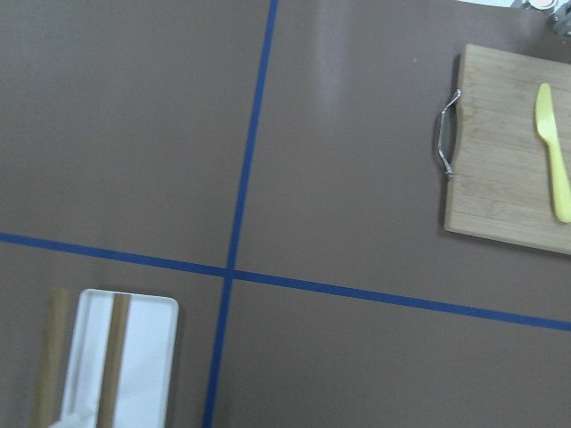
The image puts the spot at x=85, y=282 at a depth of eighteen inches.
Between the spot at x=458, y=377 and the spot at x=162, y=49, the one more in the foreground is the spot at x=458, y=377.
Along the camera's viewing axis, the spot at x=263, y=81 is twenty inches out.
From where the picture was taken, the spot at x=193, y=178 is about nineteen inches away.
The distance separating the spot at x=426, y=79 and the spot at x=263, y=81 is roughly eight inches.
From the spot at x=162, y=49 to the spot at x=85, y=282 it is twelve inches.
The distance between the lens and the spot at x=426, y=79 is twenty-one inches.
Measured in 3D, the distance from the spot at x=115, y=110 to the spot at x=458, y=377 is twenty inches.
